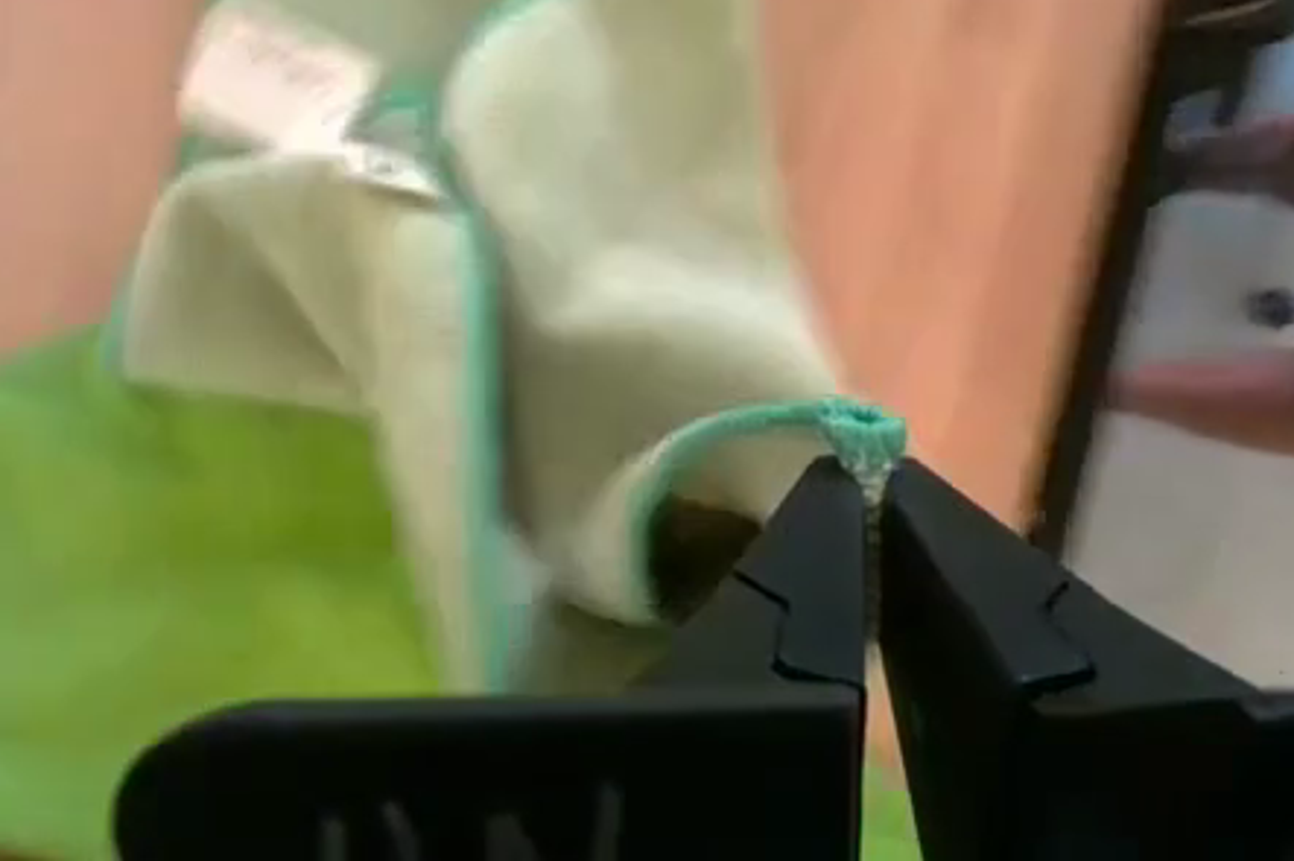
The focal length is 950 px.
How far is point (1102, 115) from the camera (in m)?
0.396
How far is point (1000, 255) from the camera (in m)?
0.384
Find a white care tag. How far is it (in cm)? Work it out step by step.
Position in the image: (281, 83)
Opposite edges: (249, 138), (301, 27)
Size in pixels = sqrt((301 - 249)**2 + (138 - 27)**2) = 123 px
Physical size ~ 3.7 cm
Depth = focal length * physical size / size in pixels = 950 * 3.7 / 123 = 28.6 cm
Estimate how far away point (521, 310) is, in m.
0.231
